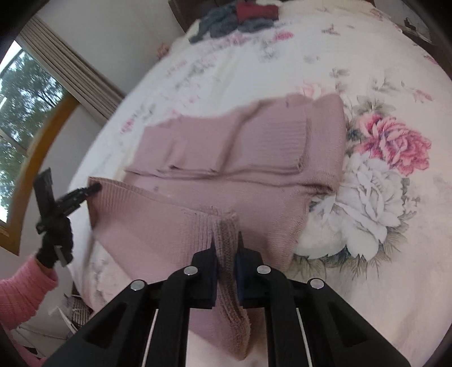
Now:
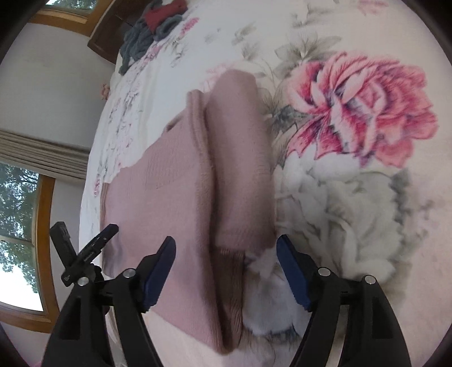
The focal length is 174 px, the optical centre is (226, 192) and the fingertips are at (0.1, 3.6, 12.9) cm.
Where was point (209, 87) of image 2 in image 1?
[305, 94]
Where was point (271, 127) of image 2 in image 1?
[346, 136]
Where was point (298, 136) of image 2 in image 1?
[361, 145]
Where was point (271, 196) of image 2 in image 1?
[341, 169]
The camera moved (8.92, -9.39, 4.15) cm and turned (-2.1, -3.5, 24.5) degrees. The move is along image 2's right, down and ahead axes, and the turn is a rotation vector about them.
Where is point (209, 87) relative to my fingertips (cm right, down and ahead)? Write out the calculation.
Same point in image 1: (305, 94)
Lens distortion: too large to triangulate
Estimated depth ≈ 19.9 cm
Right of the camera ≈ -2.2 cm
Down from the camera ≈ -13.8 cm
Offset = (right, down, depth) − fingertips = (-2.2, -13.8, 19.9) − (0.1, 3.6, 12.9) = (-2.3, -17.4, 7.0) cm
Between the fingers? no
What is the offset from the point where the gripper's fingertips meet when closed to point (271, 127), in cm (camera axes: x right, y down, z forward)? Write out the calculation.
Same point in image 1: (346, 136)
Lens distortion: too large to triangulate
Estimated depth ≈ 13.3 cm
Right of the camera ≈ 3.7 cm
Down from the camera ≈ -5.4 cm
Offset = (right, down, depth) − fingertips = (3.7, -5.4, 13.3) − (0.1, 3.6, 12.9) = (3.6, -9.0, 0.4) cm
Between the fingers? no
